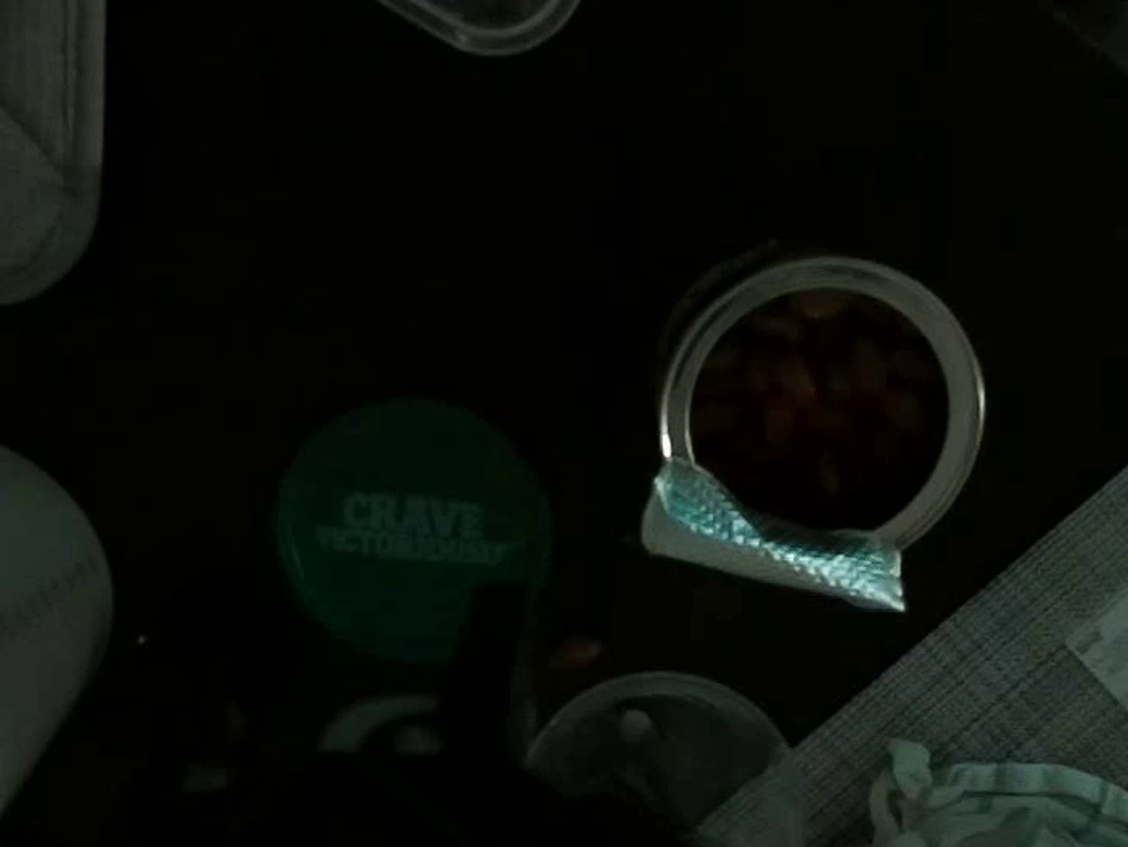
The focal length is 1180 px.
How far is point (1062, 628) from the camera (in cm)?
39.5
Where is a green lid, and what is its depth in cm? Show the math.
Position in the image: (412, 530)
Endpoints: (306, 611), (502, 438)
Size in the image = √((502 − 306)² + (611 − 438)²) = 261 px
Actual size ≈ 8.6 cm
Depth = focal length × actual size ÷ size in the image = 1180 × 8.6 ÷ 261 = 38.9 cm
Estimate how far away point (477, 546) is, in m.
0.379
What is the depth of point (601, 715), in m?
0.378
